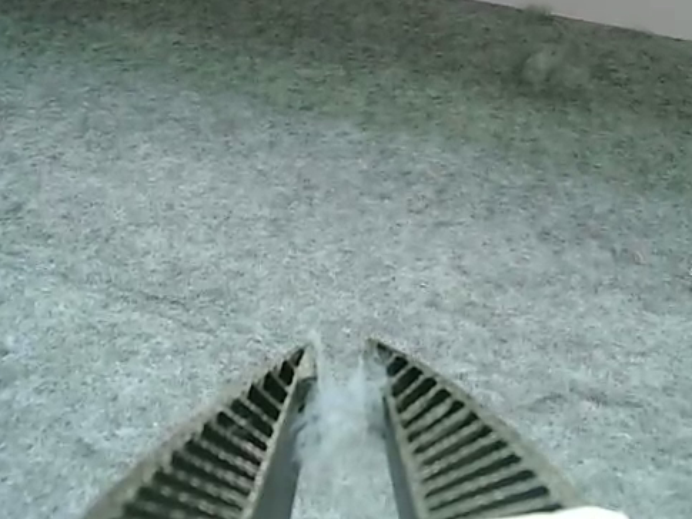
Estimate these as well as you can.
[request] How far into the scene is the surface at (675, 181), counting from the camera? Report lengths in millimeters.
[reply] roughly 308 millimeters
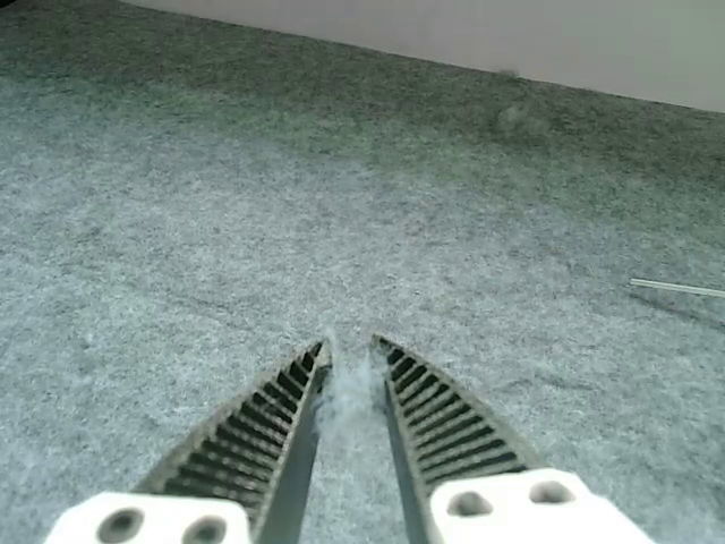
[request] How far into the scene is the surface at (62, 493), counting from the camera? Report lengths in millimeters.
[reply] roughly 185 millimeters
